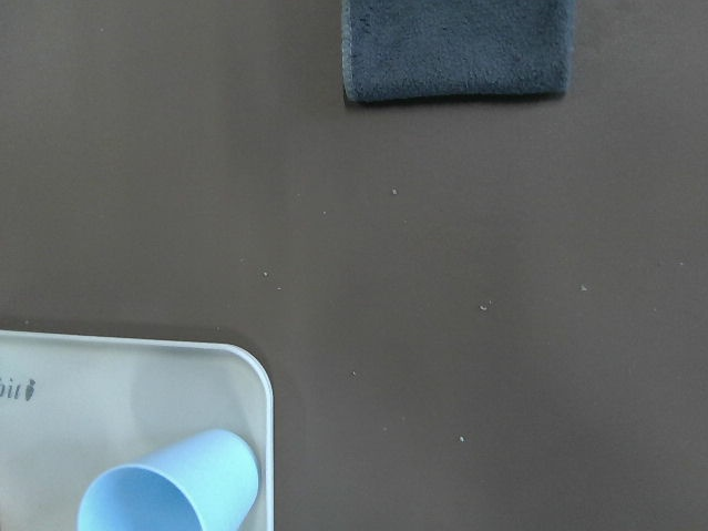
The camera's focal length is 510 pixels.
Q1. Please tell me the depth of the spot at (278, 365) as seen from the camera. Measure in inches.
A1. I'd say 13 in.

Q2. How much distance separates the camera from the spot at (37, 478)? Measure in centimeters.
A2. Approximately 38 cm.

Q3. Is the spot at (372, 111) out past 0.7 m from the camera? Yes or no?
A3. no

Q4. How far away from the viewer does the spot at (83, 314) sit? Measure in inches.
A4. 14 in from the camera.

